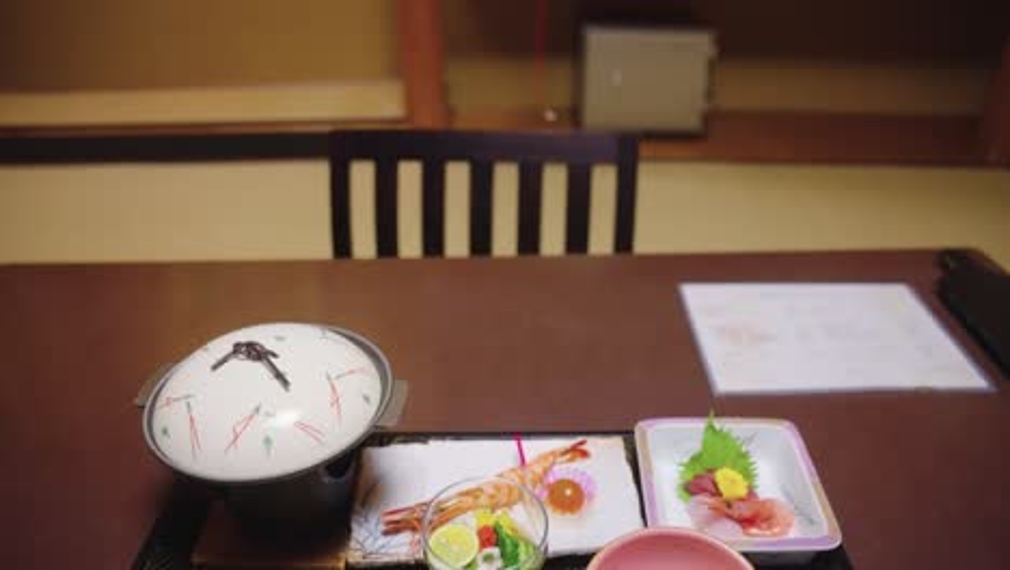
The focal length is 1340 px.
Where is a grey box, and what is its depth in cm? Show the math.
Pixel: (646, 78)
Opposite edges: (583, 80), (708, 76)
Size in pixels = sqrt((708 - 583)^2 + (80 - 76)^2) = 125 px
Actual size ≈ 25.8 cm
Depth = focal length * actual size / size in pixels = 1340 * 25.8 / 125 = 276.6 cm
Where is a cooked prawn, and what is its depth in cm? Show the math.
Pixel: (484, 491)
Opposite edges: (383, 532), (588, 450)
Size in pixels = sqrt((588 - 383)^2 + (532 - 450)^2) = 221 px
Actual size ≈ 15.0 cm
Depth = focal length * actual size / size in pixels = 1340 * 15.0 / 221 = 91.0 cm
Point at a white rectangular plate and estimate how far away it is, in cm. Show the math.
Pixel: (771, 478)
Opposite edges: (635, 443), (834, 514)
Size in pixels = sqrt((834 - 635)^2 + (514 - 443)^2) = 211 px
Actual size ≈ 15.5 cm
Depth = focal length * actual size / size in pixels = 1340 * 15.5 / 211 = 98.4 cm
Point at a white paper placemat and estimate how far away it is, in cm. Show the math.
Pixel: (823, 340)
Opposite edges: (691, 324), (985, 378)
Size in pixels = sqrt((985 - 691)^2 + (378 - 324)^2) = 299 px
Actual size ≈ 25.7 cm
Depth = focal length * actual size / size in pixels = 1340 * 25.7 / 299 = 115.2 cm
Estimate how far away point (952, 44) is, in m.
3.00
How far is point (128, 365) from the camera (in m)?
1.10
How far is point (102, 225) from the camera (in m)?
2.47
